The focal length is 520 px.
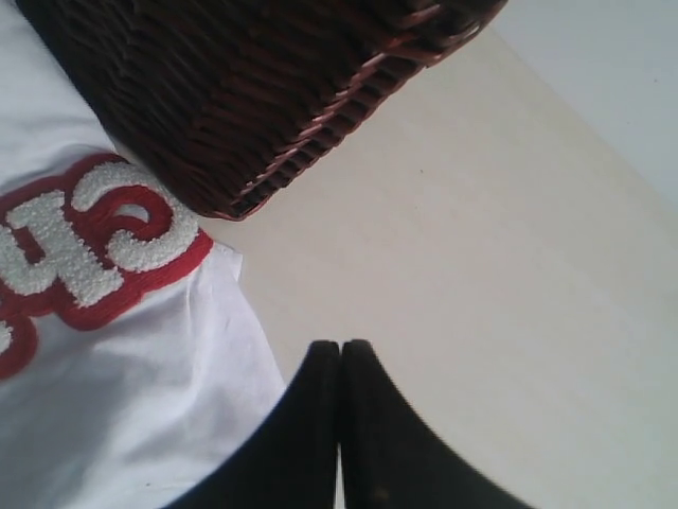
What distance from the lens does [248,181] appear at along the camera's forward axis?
10.63 inches

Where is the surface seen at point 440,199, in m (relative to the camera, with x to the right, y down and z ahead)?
(0.084, -0.029, 0.429)

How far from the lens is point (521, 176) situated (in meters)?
0.484

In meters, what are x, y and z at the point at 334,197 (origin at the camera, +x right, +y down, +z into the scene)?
(-0.002, -0.028, 0.381)

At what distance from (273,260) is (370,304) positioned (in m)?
0.077

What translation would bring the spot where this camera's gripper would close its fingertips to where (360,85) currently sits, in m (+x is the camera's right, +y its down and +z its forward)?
(0.007, -0.090, 0.076)

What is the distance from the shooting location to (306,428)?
80mm

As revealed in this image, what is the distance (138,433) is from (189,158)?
14.9 centimetres

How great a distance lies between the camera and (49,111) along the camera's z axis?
0.292 meters

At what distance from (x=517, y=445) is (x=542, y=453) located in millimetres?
26

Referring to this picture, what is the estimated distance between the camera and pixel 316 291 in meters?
0.354

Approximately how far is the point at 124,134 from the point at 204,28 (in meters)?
0.129

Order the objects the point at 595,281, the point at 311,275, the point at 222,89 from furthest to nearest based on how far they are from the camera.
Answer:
1. the point at 595,281
2. the point at 311,275
3. the point at 222,89

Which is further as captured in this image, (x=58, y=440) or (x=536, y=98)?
(x=536, y=98)

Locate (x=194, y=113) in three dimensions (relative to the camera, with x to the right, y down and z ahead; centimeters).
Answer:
(-6.7, -5.7, 24.6)

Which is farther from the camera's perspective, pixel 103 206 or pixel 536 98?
pixel 536 98

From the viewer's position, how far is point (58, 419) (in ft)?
0.867

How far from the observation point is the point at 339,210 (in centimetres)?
38.0

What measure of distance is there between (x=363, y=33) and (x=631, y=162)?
0.508 metres

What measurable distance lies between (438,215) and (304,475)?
1.210ft

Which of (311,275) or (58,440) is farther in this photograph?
(311,275)

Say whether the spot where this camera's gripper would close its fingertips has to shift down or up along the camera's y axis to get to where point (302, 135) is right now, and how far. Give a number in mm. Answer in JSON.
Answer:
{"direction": "up", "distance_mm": 77}

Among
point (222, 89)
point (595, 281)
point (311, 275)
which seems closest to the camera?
point (222, 89)

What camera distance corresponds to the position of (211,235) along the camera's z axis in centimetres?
33.1

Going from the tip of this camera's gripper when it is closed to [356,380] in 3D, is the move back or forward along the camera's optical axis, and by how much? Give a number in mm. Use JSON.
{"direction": "back", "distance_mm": 24}

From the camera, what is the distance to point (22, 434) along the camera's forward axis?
0.257 m

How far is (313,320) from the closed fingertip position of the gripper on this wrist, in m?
0.228
